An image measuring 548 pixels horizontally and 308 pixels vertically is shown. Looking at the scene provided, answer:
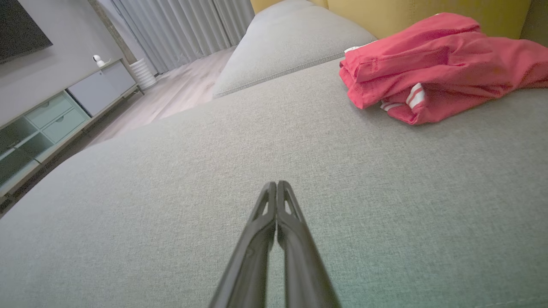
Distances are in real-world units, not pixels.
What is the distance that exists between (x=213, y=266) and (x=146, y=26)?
4.263 metres

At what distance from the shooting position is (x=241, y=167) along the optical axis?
0.259m

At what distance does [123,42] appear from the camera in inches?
110.25

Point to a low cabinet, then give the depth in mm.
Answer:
(64, 115), 1789 mm

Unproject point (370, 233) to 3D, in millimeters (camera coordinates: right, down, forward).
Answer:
(78, 51, 170)

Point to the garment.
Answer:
(432, 63)

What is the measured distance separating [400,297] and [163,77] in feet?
13.085

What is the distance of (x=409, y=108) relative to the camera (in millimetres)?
229

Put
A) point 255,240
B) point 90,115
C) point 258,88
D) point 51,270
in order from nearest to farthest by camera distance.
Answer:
point 255,240 < point 51,270 < point 258,88 < point 90,115

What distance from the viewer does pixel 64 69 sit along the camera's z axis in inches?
82.01

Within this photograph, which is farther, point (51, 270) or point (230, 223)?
point (51, 270)

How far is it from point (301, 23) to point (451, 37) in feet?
2.845

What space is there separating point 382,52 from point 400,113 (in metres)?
0.077

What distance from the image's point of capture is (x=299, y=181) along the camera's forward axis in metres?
0.219

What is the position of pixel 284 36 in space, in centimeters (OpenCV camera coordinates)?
(4.0, -51.5, 79.5)

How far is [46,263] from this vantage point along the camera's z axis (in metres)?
0.267

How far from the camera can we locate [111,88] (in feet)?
7.584

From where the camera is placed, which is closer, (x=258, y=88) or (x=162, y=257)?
(x=162, y=257)

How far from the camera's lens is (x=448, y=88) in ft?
0.689
